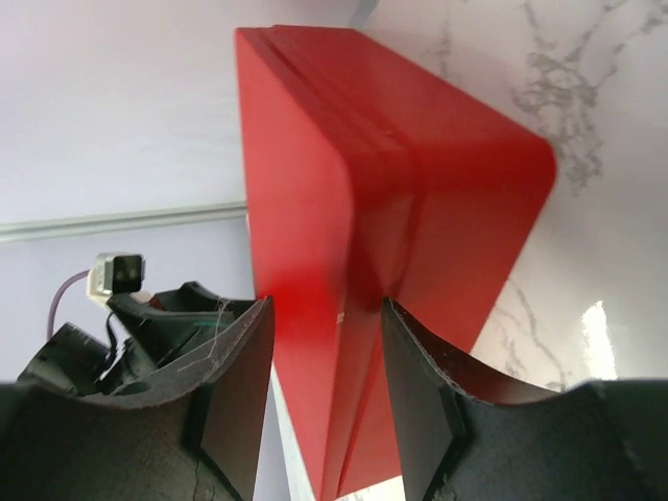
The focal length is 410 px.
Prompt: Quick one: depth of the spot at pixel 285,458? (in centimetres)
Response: I'd estimate 77.6 cm.

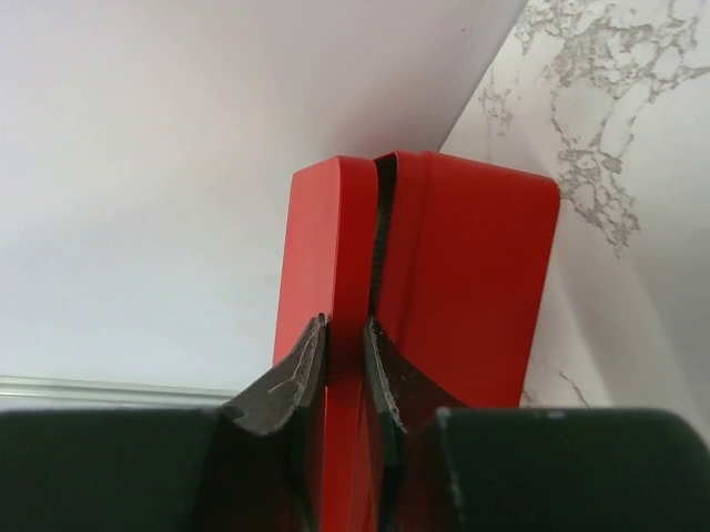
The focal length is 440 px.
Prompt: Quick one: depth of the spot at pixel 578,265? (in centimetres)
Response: I'd estimate 15.0 cm.

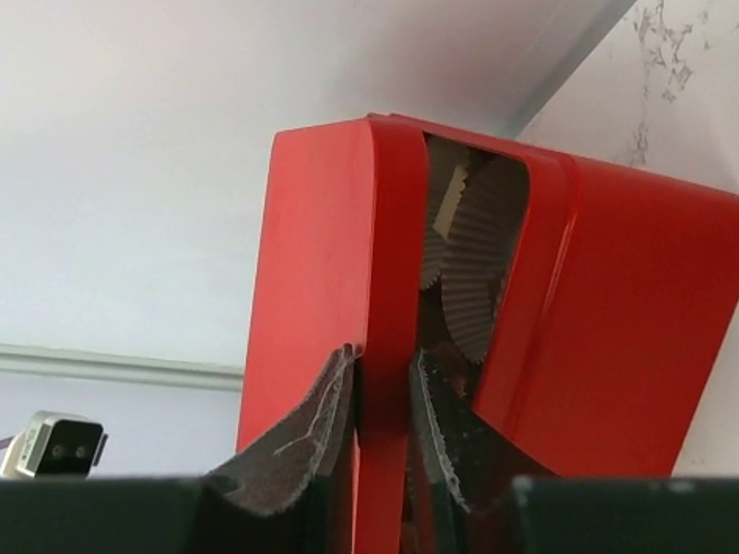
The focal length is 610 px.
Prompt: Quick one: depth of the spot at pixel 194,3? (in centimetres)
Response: I'd estimate 26.8 cm.

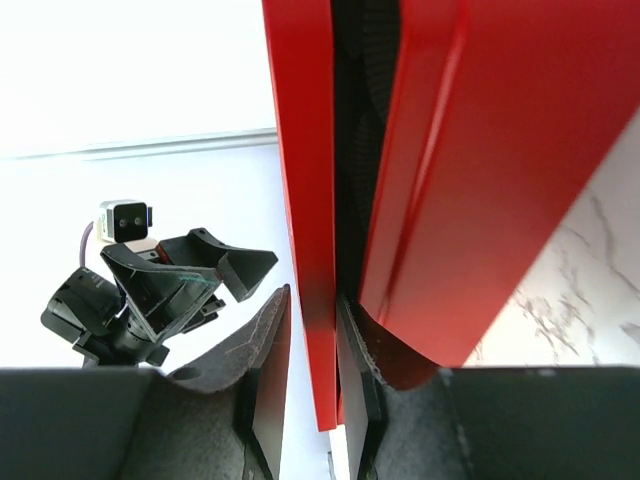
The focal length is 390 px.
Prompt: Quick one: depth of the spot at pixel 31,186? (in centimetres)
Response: I'd estimate 77.4 cm.

